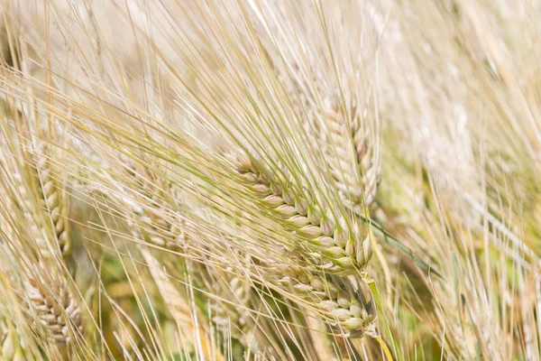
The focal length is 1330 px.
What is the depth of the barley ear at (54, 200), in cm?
64.1
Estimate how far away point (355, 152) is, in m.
0.636
